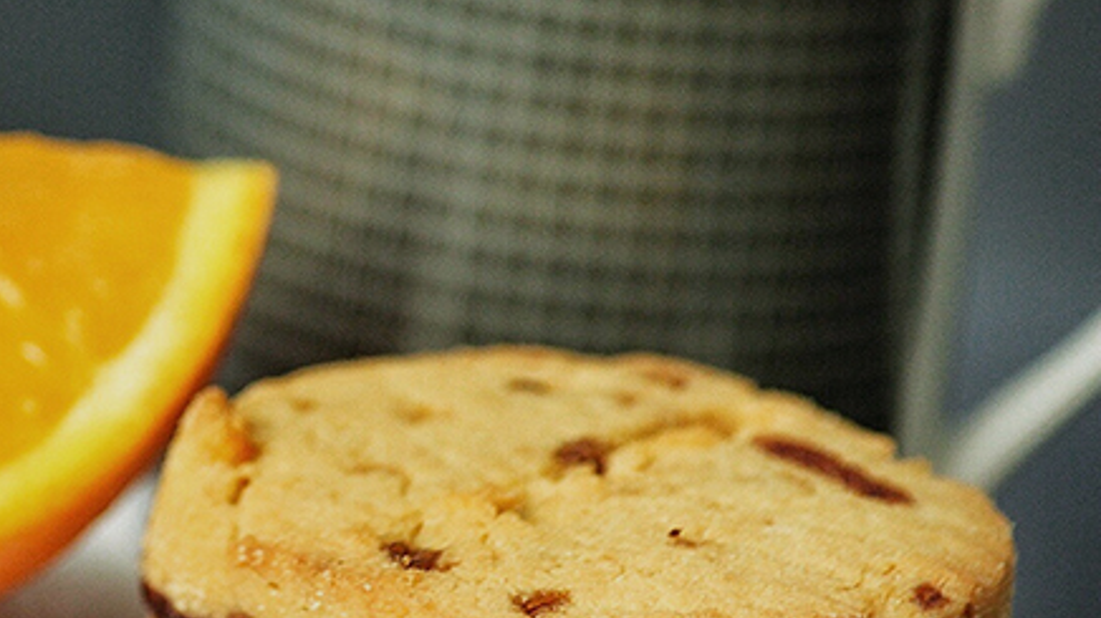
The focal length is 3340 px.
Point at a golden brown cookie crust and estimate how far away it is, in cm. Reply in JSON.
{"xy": [592, 553], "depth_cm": 20.8}
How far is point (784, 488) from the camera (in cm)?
21.9
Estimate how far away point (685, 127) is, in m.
0.270
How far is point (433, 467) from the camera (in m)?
0.220
